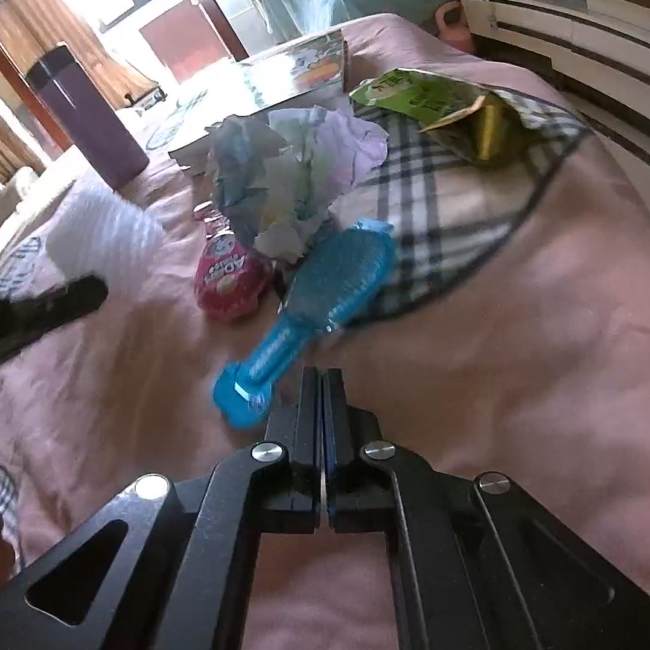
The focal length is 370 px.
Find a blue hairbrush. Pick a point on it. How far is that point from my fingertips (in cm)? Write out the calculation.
Where the fingertips would meet: pixel (317, 384), depth ≈ 12.9 cm
Blue hairbrush: pixel (320, 290), depth ≈ 14.8 cm
Ahead = object depth − fingertip depth = 14.8 − 12.9 = 1.9 cm
Right of the fingertips ≈ 0.1 cm
Down from the fingertips ≈ -3.3 cm
Straight-line distance = √(ahead² + right² + down²) = √(1.9² + 0.1² + (-3.3)²) = 3.8 cm
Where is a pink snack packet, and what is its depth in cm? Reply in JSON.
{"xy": [230, 284], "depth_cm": 18.2}
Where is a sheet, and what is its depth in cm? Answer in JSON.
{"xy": [519, 350], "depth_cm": 11.4}
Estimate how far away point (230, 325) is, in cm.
18.2
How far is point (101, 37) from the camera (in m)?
2.545
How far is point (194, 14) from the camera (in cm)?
264.3
